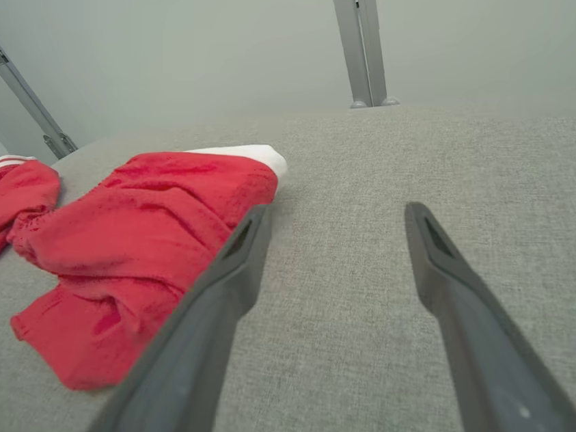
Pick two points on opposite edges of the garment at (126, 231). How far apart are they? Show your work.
Real size ≈ 15.5 cm
Edges: (32, 346), (194, 151)
Apparent size = √((194 - 32)² + (346 - 151)²) = 254 px
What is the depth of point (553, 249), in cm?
18.0
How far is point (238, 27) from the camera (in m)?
0.676
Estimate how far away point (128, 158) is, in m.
0.419
